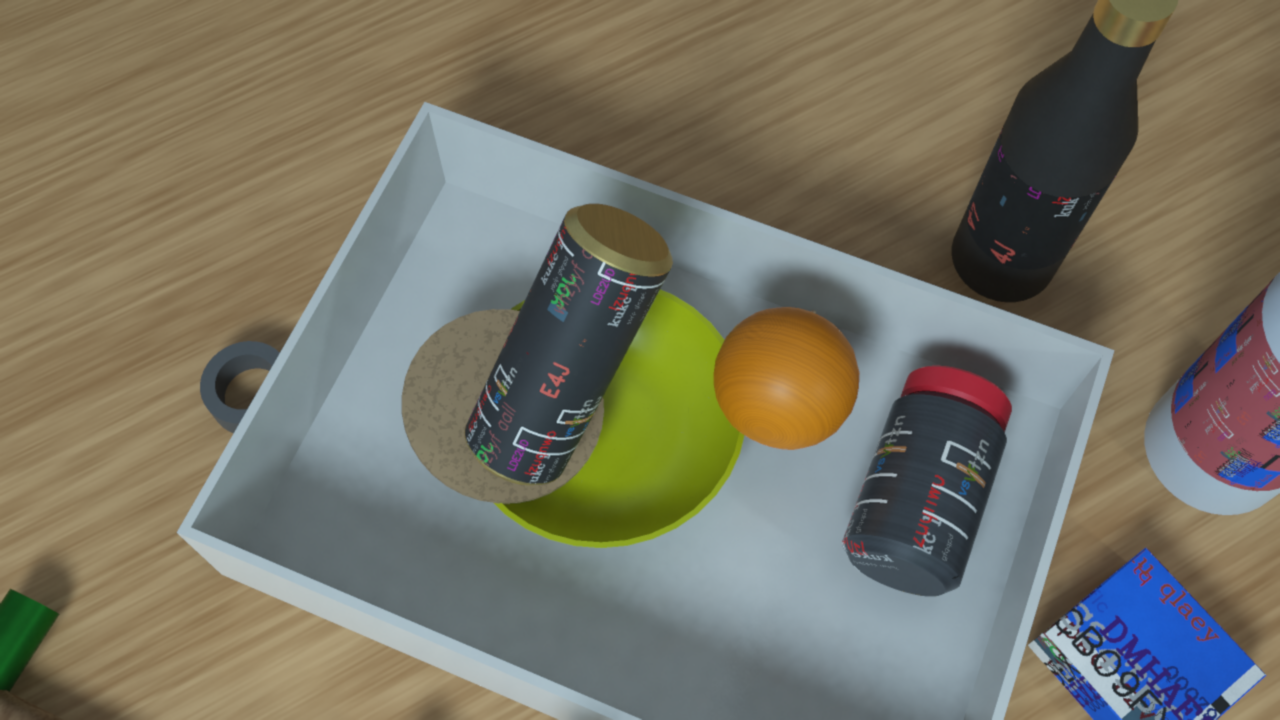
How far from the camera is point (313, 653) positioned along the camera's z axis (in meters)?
0.681

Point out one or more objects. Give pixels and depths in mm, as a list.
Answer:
- box [1146, 650]: 654 mm
- jar [929, 482]: 652 mm

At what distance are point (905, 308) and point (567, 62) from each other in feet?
0.886

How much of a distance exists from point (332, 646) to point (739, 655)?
20.6cm

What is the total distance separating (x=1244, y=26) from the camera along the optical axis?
84.1 centimetres

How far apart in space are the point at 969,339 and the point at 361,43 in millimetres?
411

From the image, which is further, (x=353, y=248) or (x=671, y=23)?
(x=671, y=23)

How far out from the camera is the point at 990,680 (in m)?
0.635

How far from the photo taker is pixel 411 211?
754 mm

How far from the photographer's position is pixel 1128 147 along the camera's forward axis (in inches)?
25.07

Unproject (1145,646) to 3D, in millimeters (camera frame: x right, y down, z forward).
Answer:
(245, 139, 655)

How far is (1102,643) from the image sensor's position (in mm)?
656

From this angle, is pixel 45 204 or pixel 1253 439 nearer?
pixel 1253 439

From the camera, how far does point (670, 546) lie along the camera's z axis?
27.61 inches

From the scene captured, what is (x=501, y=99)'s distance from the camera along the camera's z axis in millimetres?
817

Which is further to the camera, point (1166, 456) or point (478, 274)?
point (478, 274)

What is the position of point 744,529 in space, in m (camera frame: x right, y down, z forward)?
(0.055, 0.089, 0.705)

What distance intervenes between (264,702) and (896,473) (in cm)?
33.3
